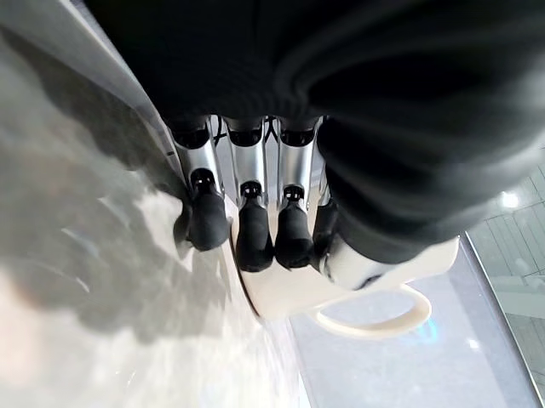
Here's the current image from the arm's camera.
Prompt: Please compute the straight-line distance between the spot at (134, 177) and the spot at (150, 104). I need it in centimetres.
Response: 3.7 centimetres

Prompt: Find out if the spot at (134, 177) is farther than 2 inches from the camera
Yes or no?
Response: yes

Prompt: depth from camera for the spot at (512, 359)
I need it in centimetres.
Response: 41.6 centimetres

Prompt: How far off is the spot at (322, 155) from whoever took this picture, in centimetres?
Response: 7.6 centimetres

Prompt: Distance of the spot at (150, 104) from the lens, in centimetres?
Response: 10.0 centimetres

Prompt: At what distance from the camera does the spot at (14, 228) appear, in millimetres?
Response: 42 millimetres

